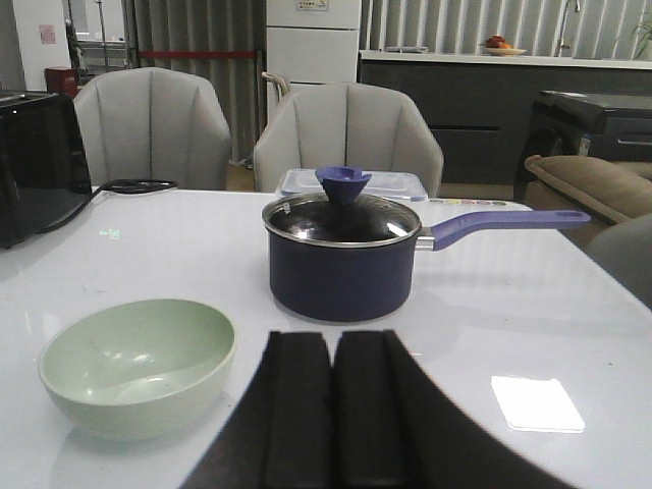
Please tell me whether pixel (385, 343) or pixel (383, 100) is farther from the camera. Tell me briefly. Answer: Pixel (383, 100).
Estimate depth: pixel (576, 178). Tell me briefly. Answer: Maybe 148.6 centimeters.
Say the depth of pixel (513, 397). Tell me briefly. Answer: Looks like 41.8 centimeters.
closest to cam between pixel (239, 195) and pixel (340, 110)? Answer in a sentence. Answer: It looks like pixel (239, 195) is nearer.
From this vantage point, how far off is pixel (257, 456)? Tell me briefly. Answer: 7.5 centimeters or so.
What's the spatial distance between pixel (513, 397) and pixel (576, 178)? Answer in a sentence. Answer: I get 125.4 centimeters.
Not the pixel distance, the real one: how far is pixel (383, 100) from pixel (385, 343)? Answer in a sentence. Answer: The distance is about 135.0 centimeters.
